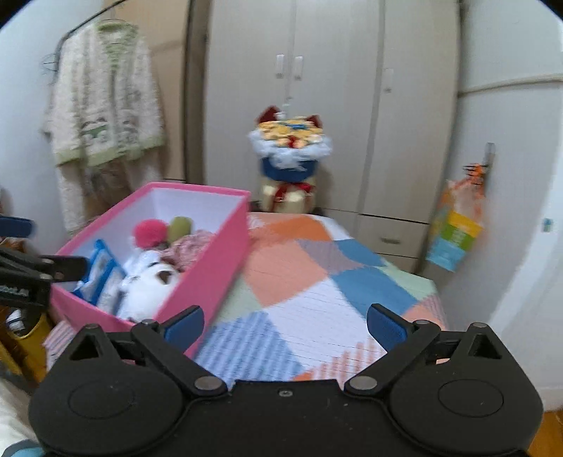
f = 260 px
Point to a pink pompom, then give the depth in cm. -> (149, 231), 35.9 cm
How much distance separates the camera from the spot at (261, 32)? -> about 78.0 cm
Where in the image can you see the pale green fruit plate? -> This photo doesn't show any pale green fruit plate.
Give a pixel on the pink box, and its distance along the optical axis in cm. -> (214, 267), 31.8 cm
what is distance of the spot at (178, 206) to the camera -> about 45.7 cm
